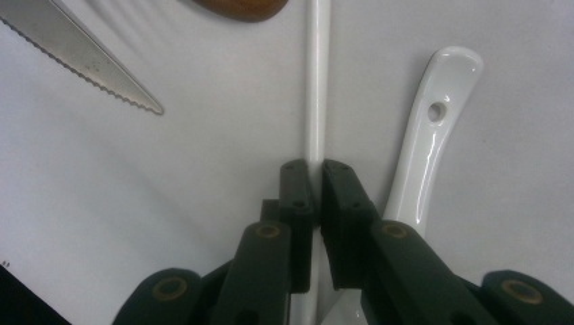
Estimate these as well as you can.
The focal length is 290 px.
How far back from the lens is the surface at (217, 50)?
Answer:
Roughly 0.102 metres.
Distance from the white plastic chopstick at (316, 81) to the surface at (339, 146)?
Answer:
Roughly 0.024 metres.
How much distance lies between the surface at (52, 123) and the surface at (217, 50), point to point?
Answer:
Roughly 0.068 metres.
